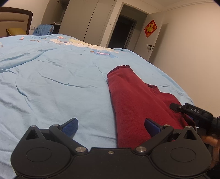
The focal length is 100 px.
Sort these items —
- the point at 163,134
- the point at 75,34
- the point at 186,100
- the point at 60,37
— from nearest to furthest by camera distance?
the point at 163,134 → the point at 186,100 → the point at 60,37 → the point at 75,34

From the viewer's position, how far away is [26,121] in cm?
10.4

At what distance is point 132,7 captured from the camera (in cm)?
213.9

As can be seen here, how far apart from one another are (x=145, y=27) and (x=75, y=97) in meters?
2.911

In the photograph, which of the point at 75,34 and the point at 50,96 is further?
the point at 75,34

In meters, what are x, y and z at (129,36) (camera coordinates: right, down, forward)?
(0.657, -2.254, 3.660)

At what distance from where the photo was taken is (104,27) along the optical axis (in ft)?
7.776

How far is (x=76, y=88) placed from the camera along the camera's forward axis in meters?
0.231

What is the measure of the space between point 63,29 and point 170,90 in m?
2.988

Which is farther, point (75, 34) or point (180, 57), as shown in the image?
point (75, 34)

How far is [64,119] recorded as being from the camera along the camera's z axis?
146mm

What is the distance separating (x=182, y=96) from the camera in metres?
0.476

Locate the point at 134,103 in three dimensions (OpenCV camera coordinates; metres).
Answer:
(0.039, 0.018, 0.184)

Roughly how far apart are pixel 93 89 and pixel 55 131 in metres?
0.178

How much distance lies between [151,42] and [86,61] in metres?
2.141

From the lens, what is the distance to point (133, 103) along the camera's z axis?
18.4cm

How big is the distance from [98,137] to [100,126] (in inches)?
0.86

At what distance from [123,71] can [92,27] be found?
8.900ft

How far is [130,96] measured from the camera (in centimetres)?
19.9

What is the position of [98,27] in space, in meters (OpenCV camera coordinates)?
(-0.396, -1.759, 2.362)

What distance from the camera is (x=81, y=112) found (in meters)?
0.174

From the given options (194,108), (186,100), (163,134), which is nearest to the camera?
(163,134)

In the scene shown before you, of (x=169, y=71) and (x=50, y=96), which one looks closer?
(x=50, y=96)
